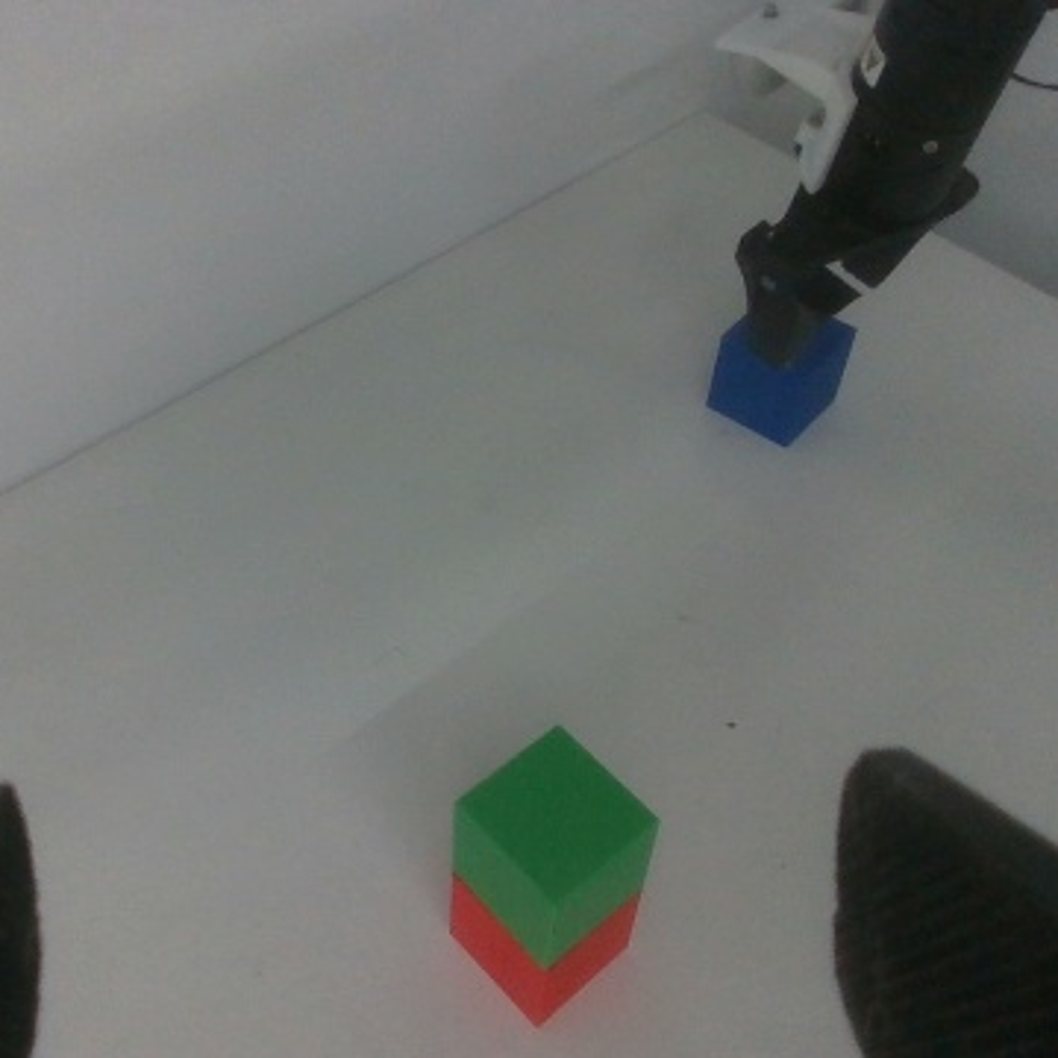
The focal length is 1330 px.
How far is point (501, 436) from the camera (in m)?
0.734
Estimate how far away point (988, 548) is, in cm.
66.5
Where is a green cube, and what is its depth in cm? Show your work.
Pixel: (556, 833)
Edge pixels: (494, 776), (614, 910)
Size in the image = √((614 − 494)² + (910 − 776)²) = 180 px
True size ≈ 6.5 cm
Distance = focal length × true size / size in the image = 1330 × 6.5 / 180 = 48.0 cm
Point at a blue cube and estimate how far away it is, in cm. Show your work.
Pixel: (765, 395)
Edge pixels: (717, 352), (837, 392)
Size in the image = √((837 − 717)² + (392 − 352)²) = 126 px
True size ≈ 6.8 cm
Distance = focal length × true size / size in the image = 1330 × 6.8 / 126 = 71.8 cm
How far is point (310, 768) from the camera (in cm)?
59.5
